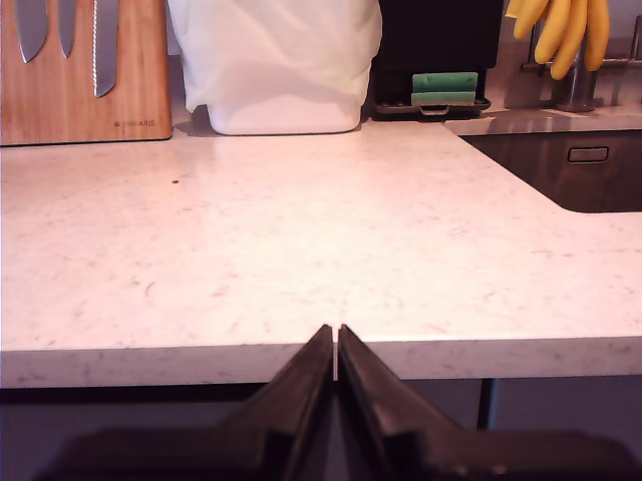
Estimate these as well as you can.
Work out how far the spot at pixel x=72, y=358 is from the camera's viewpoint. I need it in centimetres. Somewhere near 17.0 cm.
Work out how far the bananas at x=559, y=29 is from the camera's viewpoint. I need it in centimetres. Somewhere near 62.6 cm.
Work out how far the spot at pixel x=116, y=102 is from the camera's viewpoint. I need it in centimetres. Somewhere near 58.0 cm.
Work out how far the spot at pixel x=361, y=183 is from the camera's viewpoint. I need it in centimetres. Somewhere near 38.7 cm.
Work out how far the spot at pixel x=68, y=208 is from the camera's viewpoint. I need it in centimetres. Somewhere near 32.0 cm.
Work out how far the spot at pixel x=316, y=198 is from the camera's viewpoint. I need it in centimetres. Somewhere near 34.6 cm.
